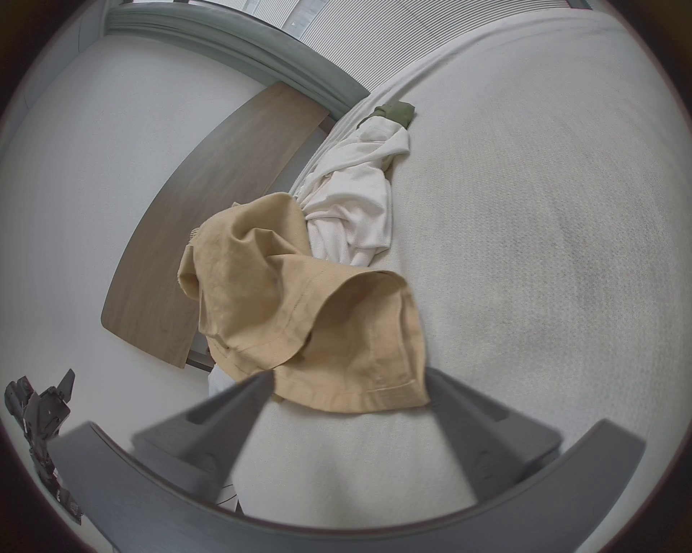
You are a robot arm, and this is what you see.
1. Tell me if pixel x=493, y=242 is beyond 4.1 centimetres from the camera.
yep
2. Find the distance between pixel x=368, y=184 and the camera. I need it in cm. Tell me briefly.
In camera coordinates, pixel x=368, y=184 has a depth of 15 centimetres.
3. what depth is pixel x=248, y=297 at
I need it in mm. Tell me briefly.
The distance from the camera to pixel x=248, y=297 is 134 millimetres.
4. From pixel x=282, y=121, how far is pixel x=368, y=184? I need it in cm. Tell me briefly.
The actual distance between pixel x=282, y=121 and pixel x=368, y=184 is close to 100 centimetres.
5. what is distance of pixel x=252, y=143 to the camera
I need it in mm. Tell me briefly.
Along the camera's viewing axis, pixel x=252, y=143 is 686 millimetres out.
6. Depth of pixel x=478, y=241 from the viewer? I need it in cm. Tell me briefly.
From where the picture was taken, pixel x=478, y=241 is about 8 centimetres away.
